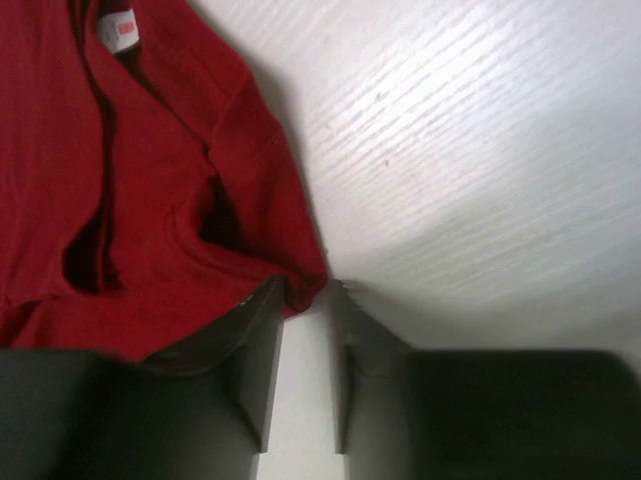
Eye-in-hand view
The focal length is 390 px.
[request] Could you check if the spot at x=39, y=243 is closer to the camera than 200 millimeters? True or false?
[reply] false
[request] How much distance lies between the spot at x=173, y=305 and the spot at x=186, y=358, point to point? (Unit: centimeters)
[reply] 12.1 centimeters
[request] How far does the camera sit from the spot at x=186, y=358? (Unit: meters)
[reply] 0.074 meters
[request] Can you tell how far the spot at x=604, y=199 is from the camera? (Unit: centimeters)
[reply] 10.0 centimeters
